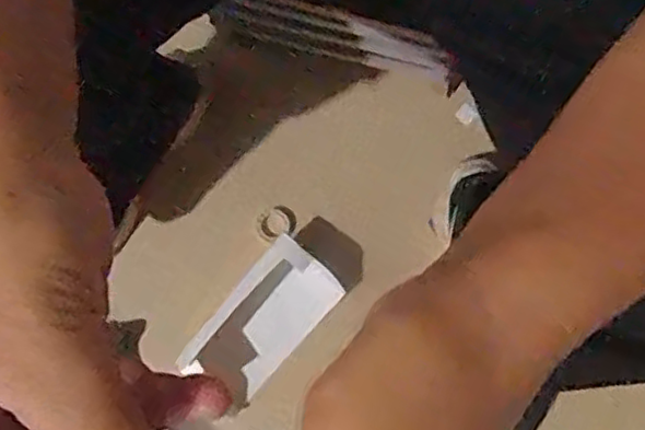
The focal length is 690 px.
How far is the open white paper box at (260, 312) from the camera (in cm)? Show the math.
Edges: (296, 242), (182, 374)
Physical size ≈ 17.5 cm
Size in the image = √((296 − 182)² + (374 − 242)²) = 174 px
Depth = focal length × physical size ÷ size in the image = 690 × 17.5 ÷ 174 = 69.4 cm
